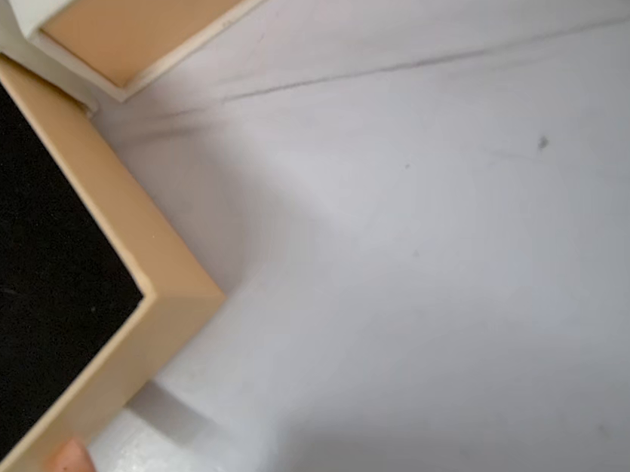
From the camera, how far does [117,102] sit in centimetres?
12.7

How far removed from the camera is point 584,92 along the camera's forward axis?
4.28 inches

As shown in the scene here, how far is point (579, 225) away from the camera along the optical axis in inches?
4.17

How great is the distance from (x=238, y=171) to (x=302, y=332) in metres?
0.038

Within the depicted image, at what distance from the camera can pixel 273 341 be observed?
0.113 meters

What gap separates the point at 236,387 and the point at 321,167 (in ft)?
0.165

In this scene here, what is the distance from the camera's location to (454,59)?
114mm

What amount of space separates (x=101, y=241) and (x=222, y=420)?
0.046 metres

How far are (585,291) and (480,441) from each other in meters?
0.034

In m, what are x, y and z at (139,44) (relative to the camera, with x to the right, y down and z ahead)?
(-0.041, -0.041, 0.113)

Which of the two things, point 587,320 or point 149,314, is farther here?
point 587,320

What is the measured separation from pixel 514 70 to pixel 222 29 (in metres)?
0.066

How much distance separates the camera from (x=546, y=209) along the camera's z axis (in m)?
0.107

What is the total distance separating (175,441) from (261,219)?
0.052 m

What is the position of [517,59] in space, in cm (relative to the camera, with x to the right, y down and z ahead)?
(4.1, -3.4, 11.2)

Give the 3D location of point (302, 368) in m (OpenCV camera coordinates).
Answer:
(-0.003, 0.027, 0.111)

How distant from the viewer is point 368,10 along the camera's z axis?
0.118 m

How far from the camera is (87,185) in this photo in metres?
0.086

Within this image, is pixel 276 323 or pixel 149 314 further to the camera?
pixel 276 323

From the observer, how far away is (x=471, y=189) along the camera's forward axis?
110 millimetres
